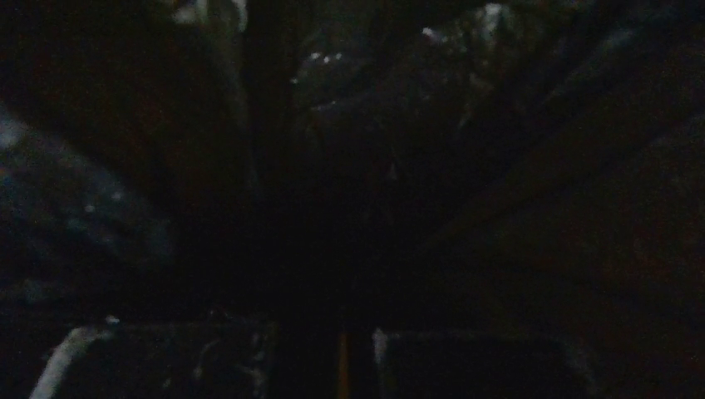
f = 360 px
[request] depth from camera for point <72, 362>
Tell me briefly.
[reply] From where the picture was taken, point <72, 362> is about 3.1 centimetres away.
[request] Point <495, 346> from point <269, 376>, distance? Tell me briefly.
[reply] Going straight from point <495, 346> to point <269, 376> covers 2.1 centimetres.
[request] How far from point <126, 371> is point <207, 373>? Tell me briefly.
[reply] The distance separating point <207, 373> and point <126, 371> is roughly 0.7 centimetres.
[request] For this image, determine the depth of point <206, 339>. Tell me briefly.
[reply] In this image, the depth of point <206, 339> is roughly 3.3 centimetres.
